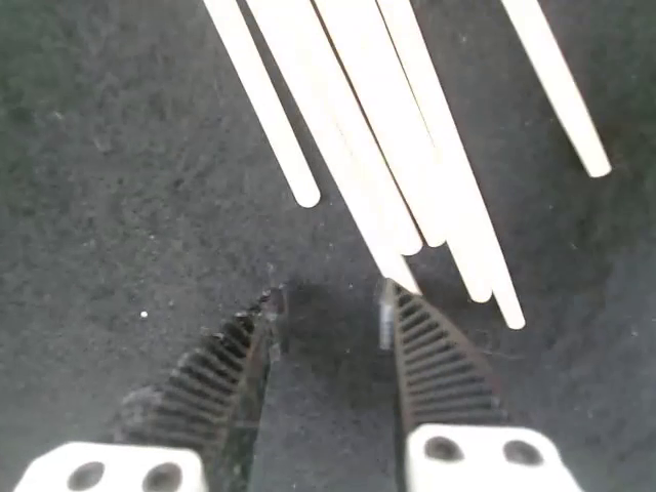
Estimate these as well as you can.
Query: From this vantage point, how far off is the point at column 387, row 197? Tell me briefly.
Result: The point at column 387, row 197 is at a depth of 12 centimeters.
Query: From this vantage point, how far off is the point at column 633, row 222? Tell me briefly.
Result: The point at column 633, row 222 is at a depth of 13 centimeters.
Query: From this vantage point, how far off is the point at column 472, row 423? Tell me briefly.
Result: The point at column 472, row 423 is at a depth of 8 centimeters.
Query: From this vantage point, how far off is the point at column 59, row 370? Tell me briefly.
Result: The point at column 59, row 370 is at a depth of 13 centimeters.
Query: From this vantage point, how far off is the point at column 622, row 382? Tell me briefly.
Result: The point at column 622, row 382 is at a depth of 15 centimeters.
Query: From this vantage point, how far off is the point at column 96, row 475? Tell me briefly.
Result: The point at column 96, row 475 is at a depth of 7 centimeters.
